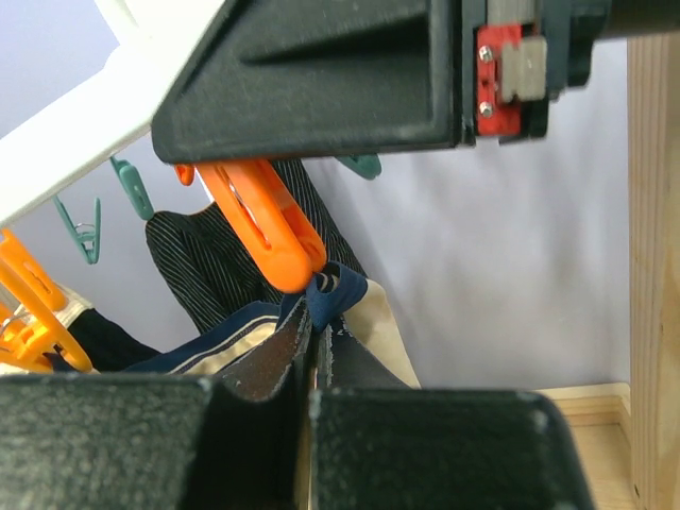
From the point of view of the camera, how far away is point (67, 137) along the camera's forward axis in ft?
0.36

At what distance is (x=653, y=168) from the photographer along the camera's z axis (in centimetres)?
22.0

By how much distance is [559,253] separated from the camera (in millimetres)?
406

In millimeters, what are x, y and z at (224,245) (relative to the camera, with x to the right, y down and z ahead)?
(-122, -13, 447)

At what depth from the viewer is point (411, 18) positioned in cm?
7.1

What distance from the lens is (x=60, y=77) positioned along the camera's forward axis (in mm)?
466

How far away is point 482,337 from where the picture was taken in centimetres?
48.7

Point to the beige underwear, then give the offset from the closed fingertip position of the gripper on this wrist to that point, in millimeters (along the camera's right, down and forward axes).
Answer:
(386, 332), offset (25, 11, 13)

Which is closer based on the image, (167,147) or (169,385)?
(169,385)

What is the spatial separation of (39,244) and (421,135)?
1.759 ft

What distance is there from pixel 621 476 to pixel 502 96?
0.48 m

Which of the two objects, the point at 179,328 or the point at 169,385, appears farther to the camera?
the point at 179,328

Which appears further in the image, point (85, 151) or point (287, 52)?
point (85, 151)

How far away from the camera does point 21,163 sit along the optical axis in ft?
0.37

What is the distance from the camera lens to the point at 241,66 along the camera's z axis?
86 mm

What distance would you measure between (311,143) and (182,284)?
370 mm

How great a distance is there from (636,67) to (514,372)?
1.220ft

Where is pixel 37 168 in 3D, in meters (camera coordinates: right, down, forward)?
(-0.083, -0.025, 0.114)

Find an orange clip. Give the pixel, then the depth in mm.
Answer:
[260, 225], 114 mm
